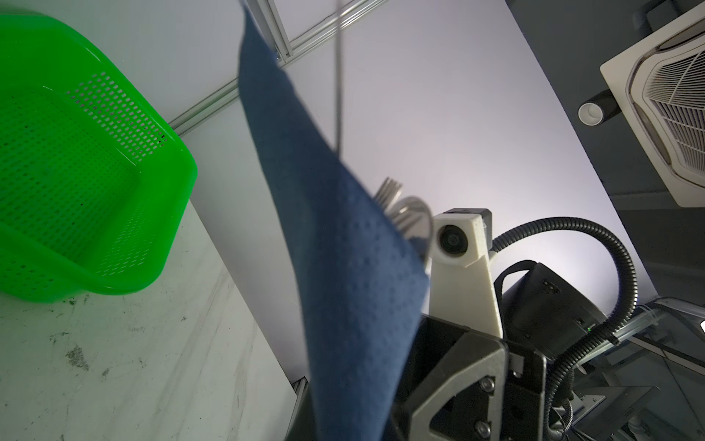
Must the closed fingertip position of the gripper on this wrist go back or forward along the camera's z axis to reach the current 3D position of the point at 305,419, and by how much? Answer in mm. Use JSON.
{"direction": "back", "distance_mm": 26}

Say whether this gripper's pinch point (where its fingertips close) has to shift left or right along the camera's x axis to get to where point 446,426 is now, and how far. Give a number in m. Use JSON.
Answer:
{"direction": "right", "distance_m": 0.059}

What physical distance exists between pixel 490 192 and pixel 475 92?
0.803ft

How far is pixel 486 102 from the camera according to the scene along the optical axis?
2.109ft

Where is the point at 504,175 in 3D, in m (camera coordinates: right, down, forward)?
(0.413, -0.103, 0.648)

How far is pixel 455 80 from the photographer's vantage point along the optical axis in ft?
2.115

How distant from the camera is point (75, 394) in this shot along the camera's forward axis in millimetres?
255

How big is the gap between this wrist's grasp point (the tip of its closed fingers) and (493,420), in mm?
110

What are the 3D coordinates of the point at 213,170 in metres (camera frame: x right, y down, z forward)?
(-0.371, -0.121, 0.692)

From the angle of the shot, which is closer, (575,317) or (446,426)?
(446,426)

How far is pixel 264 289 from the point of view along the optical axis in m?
0.698

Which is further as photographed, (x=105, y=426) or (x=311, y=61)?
(x=311, y=61)

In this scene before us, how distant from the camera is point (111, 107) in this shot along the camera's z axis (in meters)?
0.440

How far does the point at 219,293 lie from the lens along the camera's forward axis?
0.542 m

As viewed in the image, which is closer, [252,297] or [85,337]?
[85,337]

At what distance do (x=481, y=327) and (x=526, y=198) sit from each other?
621 millimetres

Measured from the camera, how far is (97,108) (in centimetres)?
42.9

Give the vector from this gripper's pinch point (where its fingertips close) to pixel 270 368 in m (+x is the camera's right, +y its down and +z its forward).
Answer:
(-0.175, 0.277, 0.482)

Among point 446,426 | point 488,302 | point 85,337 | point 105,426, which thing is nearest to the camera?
point 446,426

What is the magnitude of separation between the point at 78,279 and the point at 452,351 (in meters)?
0.314

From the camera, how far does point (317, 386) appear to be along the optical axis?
0.224ft

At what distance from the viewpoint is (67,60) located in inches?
15.04

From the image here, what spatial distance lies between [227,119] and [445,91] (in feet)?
1.937

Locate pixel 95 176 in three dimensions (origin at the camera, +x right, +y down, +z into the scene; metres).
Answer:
(-0.407, -0.062, 0.401)

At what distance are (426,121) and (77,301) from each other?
722 millimetres

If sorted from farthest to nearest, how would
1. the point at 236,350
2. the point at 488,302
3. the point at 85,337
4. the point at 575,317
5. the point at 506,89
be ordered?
1. the point at 506,89
2. the point at 236,350
3. the point at 85,337
4. the point at 575,317
5. the point at 488,302

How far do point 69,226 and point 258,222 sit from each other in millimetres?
384
